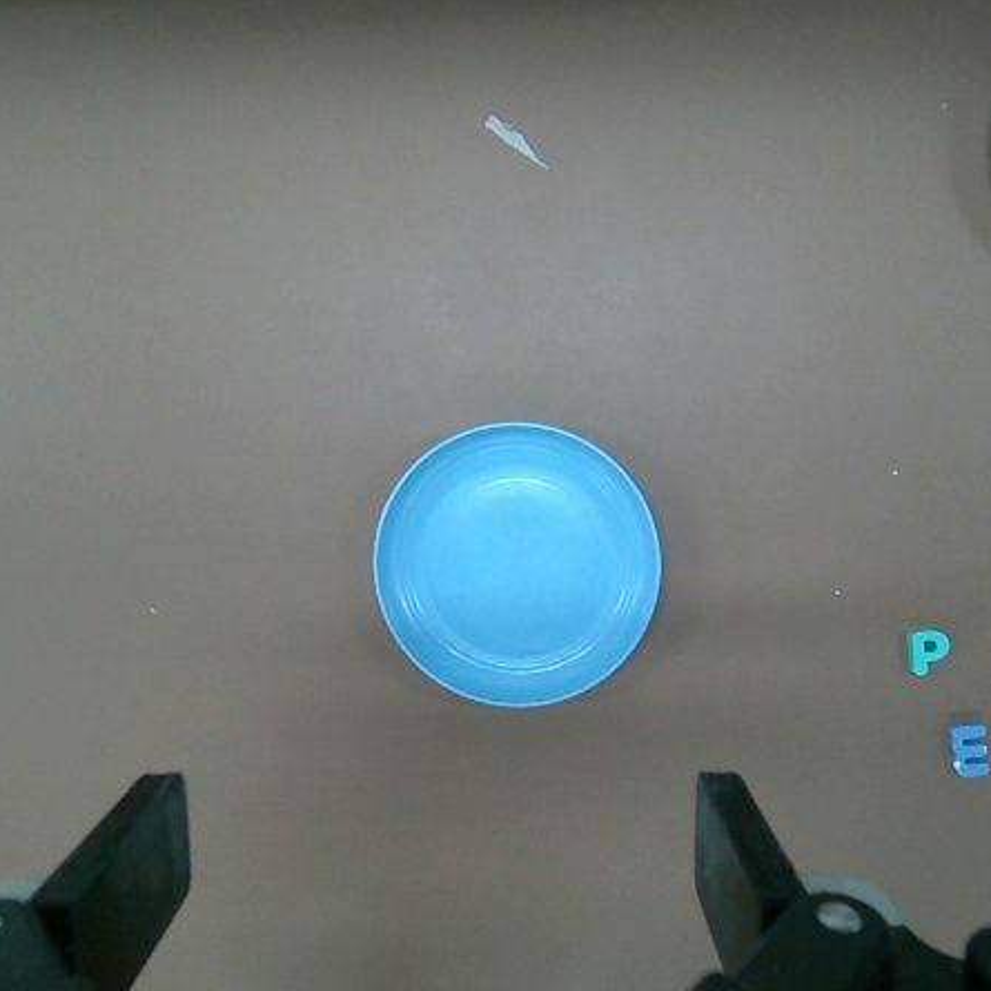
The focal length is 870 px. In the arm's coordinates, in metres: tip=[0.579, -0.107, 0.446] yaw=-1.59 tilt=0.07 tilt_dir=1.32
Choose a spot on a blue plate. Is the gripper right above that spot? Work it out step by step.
Blue plate: pixel (519, 546)
Spot straight below the gripper: (530, 509)
Error right in the image ~ -0.007 m
Error up in the image ~ -0.026 m
Image right, in the arm's axes = (cos(yaw), sin(yaw)) = (cos(-1.59), sin(-1.59)) = (-0.019, -1.000)
Image up, in the arm's axes = (-sin(yaw), cos(yaw)) = (1.000, -0.019)
Move = error right * image right + error up * image up = -0.007 * (-0.019, -1.000) + (-0.026) * (1.000, -0.019) = (-0.026, 0.007) m
New position = tip + move = (0.579, -0.107) + (-0.026, 0.007) = (0.553, -0.100) m
Distance to move = sqrt((-0.026)**2 + 0.007**2) = 0.027 m
Lined up (within 0.02 m)? 0.027 >= 0.02, so no
